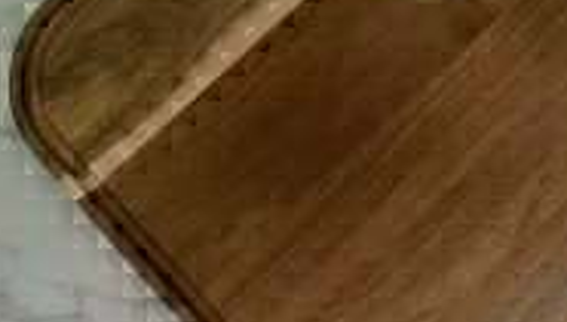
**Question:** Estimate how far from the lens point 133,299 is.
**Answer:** Looks like 47.4 cm.

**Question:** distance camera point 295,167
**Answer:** It's about 45.7 cm away.

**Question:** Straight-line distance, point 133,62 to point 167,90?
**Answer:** Estimated: 2.3 cm.

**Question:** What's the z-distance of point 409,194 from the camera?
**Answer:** Somewhere near 44.4 cm.

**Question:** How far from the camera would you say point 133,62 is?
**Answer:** 48.8 cm or so.

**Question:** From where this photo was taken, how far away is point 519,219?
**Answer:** Approximately 43.3 cm.

